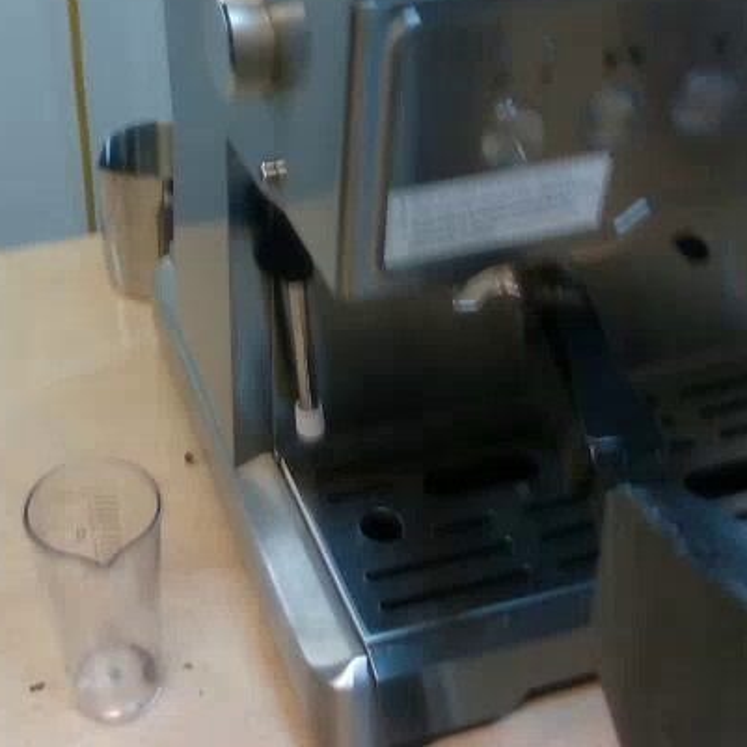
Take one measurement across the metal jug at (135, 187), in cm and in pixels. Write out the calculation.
True size ≈ 10.7 cm
Edges: (135, 123), (135, 297)
Apparent size = 297 − 123 = 174 px
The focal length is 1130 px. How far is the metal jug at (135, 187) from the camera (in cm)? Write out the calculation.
Distance = focal length × true size / apparent size = 1130 × 10.7 / 174 = 69.5 cm
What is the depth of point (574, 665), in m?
0.46
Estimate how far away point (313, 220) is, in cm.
34.0
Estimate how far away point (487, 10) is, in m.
0.28
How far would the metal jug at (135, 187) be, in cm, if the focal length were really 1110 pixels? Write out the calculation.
Distance = focal length × true size / apparent size = 1110 × 10.7 / 174 = 68.3 cm
